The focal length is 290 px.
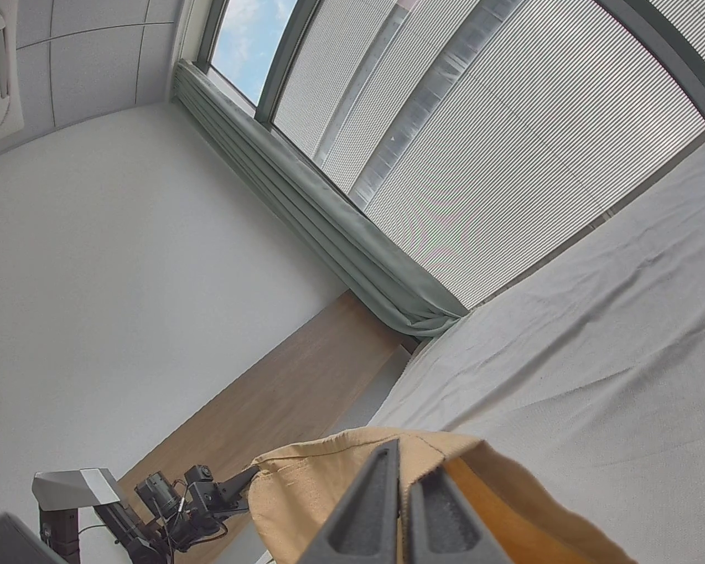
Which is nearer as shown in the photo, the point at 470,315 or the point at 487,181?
the point at 487,181

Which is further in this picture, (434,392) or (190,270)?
(190,270)

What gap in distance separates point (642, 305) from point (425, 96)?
3.498ft

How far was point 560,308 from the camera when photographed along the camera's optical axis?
0.57 meters

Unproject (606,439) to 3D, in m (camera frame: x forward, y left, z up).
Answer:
(0.227, -0.295, -0.189)

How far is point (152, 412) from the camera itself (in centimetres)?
88.5

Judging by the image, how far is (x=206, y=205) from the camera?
4.959 feet

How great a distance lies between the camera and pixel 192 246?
1.34m

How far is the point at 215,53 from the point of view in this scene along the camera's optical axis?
1.74 m

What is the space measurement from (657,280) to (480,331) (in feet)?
2.06

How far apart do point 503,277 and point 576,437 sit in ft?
3.10

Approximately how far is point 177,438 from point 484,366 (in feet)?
3.37

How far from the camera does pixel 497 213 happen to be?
1.03 metres

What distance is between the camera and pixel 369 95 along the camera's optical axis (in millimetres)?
1157

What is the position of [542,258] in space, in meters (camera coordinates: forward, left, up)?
(0.975, -0.744, 0.101)

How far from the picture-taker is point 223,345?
3.737 ft

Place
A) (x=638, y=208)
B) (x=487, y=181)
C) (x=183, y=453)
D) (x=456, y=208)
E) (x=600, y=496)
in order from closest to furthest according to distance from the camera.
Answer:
(x=600, y=496), (x=638, y=208), (x=183, y=453), (x=487, y=181), (x=456, y=208)

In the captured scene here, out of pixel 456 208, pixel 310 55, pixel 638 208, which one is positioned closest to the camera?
pixel 638 208

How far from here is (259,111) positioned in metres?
1.60

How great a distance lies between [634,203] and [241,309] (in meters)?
1.53

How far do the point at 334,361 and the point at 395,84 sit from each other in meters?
1.22

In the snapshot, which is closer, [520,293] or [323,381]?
[520,293]

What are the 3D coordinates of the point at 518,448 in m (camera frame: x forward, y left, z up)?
(0.351, -0.247, -0.257)
